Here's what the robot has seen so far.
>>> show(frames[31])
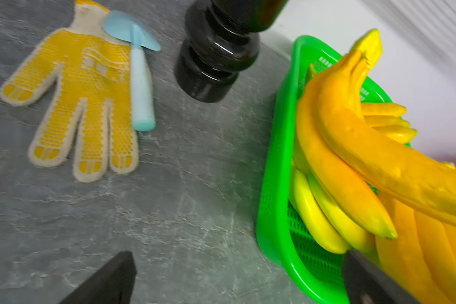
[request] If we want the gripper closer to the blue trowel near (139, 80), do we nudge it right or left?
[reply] Left.
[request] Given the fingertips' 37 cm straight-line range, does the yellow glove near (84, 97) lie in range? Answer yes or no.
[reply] Yes.
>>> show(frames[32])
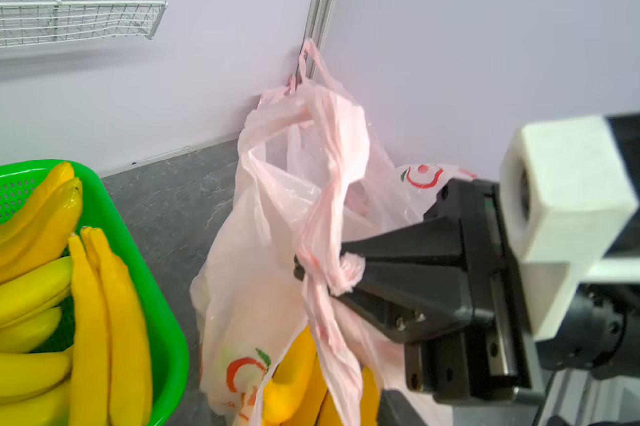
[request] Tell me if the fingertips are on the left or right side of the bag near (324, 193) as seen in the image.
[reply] Left.
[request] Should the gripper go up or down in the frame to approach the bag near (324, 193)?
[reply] Up.
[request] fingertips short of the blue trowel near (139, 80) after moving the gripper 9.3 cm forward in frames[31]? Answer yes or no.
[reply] Yes.
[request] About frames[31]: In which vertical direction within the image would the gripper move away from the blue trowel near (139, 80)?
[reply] Down.
